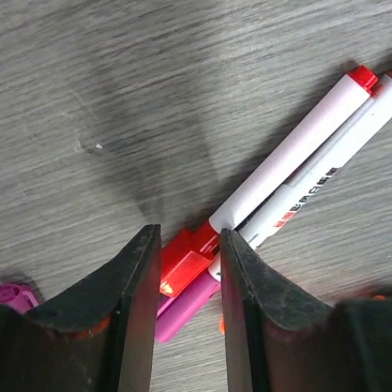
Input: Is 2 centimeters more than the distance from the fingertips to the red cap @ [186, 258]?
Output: Yes
